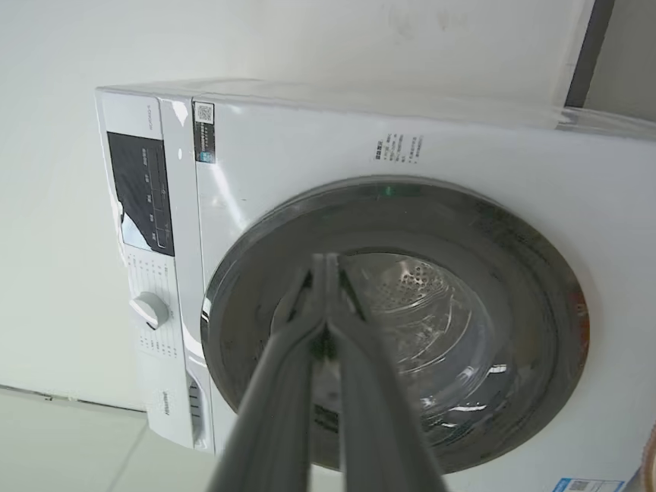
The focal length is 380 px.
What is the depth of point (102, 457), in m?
1.357
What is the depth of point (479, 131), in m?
0.390
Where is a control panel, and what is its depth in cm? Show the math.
Location: (140, 196)
Endpoints: (134, 136), (148, 249)
Size in the image = √((148 − 134)² + (249 − 136)²) = 114 px
True size ≈ 14.8 cm
Distance = focal length × true size / size in the image = 380 × 14.8 / 114 = 49.3 cm
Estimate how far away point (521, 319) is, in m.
0.454
